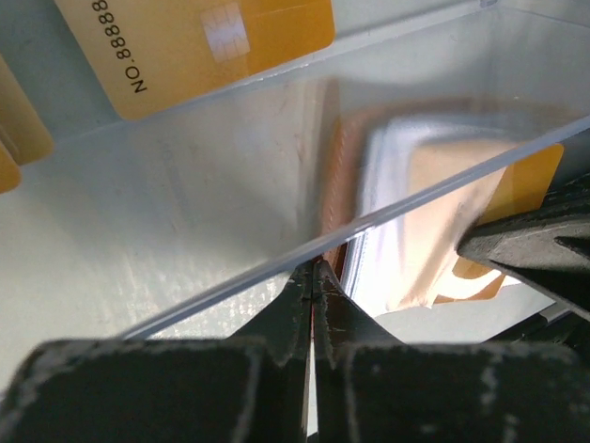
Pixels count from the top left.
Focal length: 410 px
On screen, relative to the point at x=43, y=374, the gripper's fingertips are higher.
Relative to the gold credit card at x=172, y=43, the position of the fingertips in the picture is lower.
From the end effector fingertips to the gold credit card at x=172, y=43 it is 9.1 centimetres.
